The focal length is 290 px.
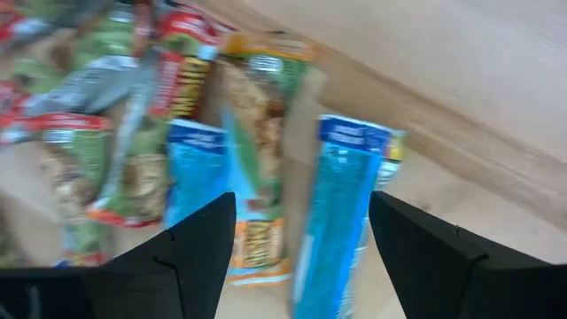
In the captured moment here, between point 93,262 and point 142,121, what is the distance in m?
0.107

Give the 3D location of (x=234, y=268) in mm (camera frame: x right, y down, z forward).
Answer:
(-25, 58, 151)

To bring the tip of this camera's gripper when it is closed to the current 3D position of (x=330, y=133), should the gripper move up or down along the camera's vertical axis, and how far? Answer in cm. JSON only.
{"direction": "up", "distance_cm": 2.9}

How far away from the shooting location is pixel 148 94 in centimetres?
13.2

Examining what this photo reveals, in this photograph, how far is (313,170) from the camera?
0.148 m

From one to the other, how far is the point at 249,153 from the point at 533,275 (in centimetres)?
9.9

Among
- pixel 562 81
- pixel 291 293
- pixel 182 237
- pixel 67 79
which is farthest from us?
pixel 291 293

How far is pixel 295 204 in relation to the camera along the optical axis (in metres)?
0.157

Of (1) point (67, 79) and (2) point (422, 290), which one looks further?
(1) point (67, 79)

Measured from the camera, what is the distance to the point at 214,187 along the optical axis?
142 millimetres

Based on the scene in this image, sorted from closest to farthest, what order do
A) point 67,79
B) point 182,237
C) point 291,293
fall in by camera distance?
point 182,237 → point 67,79 → point 291,293

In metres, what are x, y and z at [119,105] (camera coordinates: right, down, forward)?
(-0.089, -0.029, 0.157)

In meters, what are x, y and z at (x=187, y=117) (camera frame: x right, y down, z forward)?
(-0.046, -0.019, 0.141)

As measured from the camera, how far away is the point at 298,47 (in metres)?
0.123

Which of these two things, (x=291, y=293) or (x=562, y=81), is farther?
(x=291, y=293)

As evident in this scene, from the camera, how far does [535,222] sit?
132 mm

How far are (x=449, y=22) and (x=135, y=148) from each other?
0.150 metres

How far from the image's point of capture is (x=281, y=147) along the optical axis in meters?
0.129

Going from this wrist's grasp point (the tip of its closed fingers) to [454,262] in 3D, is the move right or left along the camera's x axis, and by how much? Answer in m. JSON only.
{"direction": "right", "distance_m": 0.029}

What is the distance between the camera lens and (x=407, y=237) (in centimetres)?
8.2

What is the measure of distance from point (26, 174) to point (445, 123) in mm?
258

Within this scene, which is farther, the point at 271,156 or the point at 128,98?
the point at 128,98

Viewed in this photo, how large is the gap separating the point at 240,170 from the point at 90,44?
8.7 centimetres

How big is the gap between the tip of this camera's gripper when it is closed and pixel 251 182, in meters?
0.033

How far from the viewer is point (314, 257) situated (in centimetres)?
14.5

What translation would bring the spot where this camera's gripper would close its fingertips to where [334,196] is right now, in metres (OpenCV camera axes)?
(0.013, -0.001, 0.022)

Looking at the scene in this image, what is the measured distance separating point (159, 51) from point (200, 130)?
39mm
